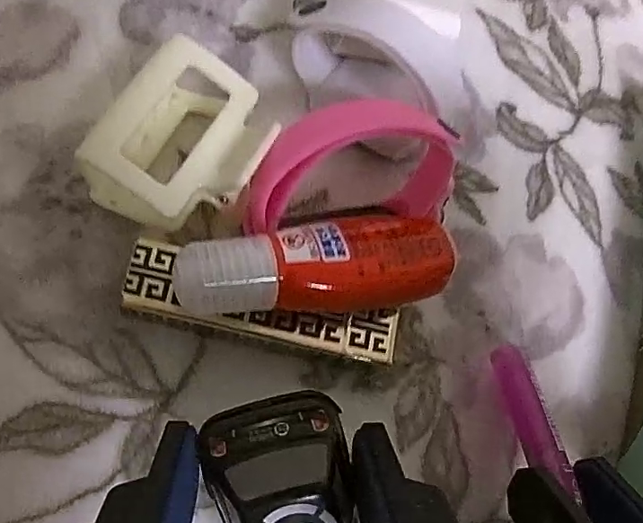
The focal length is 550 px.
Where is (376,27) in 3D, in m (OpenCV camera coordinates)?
(0.017, -0.069, 0.152)

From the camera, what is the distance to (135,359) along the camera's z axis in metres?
0.152

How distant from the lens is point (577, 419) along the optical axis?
0.600 feet

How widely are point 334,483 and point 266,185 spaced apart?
3.01 inches

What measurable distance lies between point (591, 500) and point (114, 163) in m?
0.169

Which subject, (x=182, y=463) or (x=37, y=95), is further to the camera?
(x=37, y=95)

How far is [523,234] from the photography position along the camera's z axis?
0.648 feet

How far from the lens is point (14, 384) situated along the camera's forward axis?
14.1 cm

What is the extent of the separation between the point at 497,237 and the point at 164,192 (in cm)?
11.8

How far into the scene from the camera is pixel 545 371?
0.605 ft

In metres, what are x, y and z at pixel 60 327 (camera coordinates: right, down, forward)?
(-0.077, 0.019, 0.149)

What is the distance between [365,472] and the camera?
104 mm

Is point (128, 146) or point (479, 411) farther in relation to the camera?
point (479, 411)

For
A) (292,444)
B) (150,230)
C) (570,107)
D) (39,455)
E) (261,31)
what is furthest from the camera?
(570,107)

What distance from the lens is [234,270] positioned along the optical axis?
0.432 feet

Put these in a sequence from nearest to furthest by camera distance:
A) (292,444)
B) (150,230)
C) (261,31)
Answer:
(292,444) → (150,230) → (261,31)

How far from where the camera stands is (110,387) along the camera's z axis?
0.148m

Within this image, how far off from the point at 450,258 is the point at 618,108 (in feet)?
0.514

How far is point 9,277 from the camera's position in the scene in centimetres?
14.9

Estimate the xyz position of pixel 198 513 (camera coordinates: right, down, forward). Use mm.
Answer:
(-35, 72, 144)

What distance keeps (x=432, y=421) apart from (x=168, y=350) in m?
0.086

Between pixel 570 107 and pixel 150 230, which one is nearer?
pixel 150 230

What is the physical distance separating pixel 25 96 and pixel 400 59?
125mm
